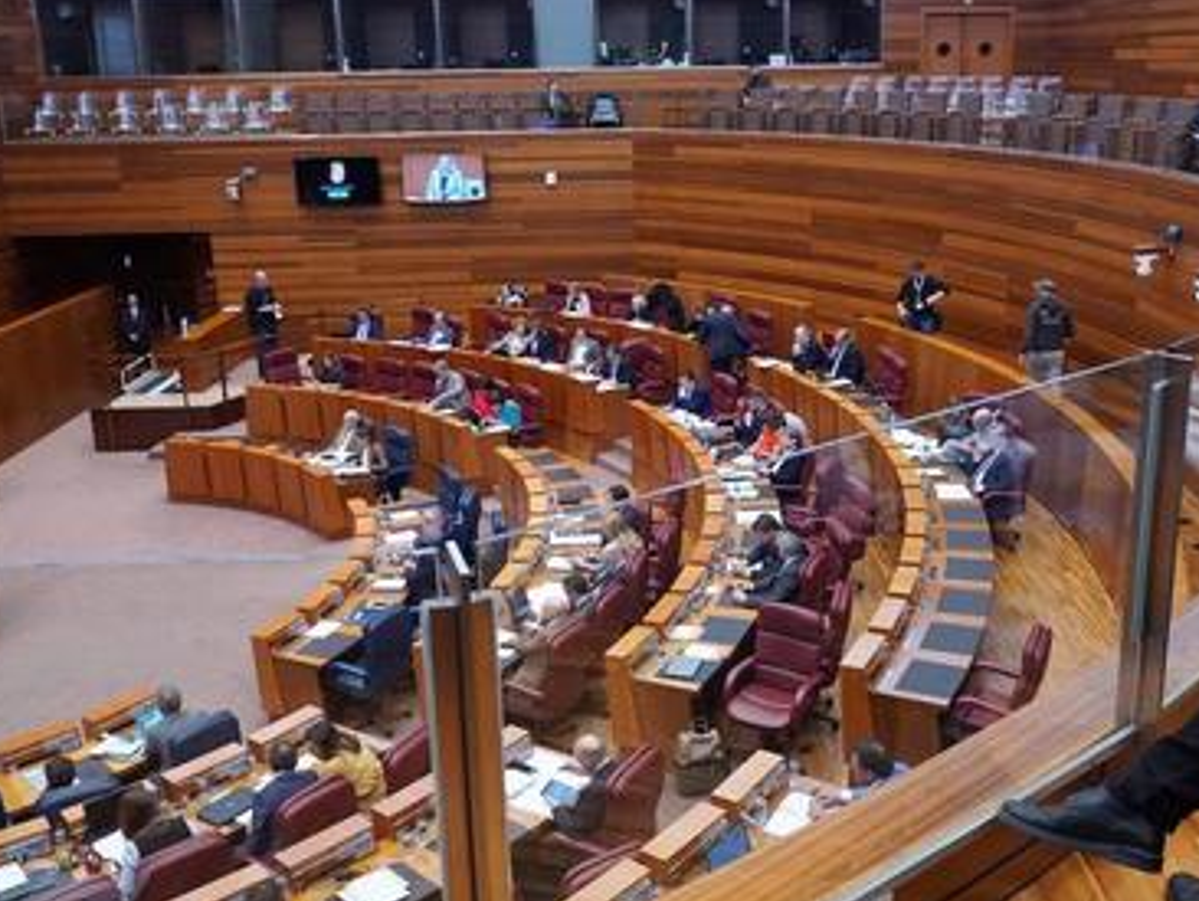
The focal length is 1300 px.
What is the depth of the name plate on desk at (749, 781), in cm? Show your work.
Endpoints: (721, 807), (783, 756)
Actual size ≈ 28.2 cm
Size in the image = √((783 - 721)² + (807 - 756)²) = 80 px
Depth = focal length · actual size / size in the image = 1300 · 28.2 / 80 = 458.2 cm
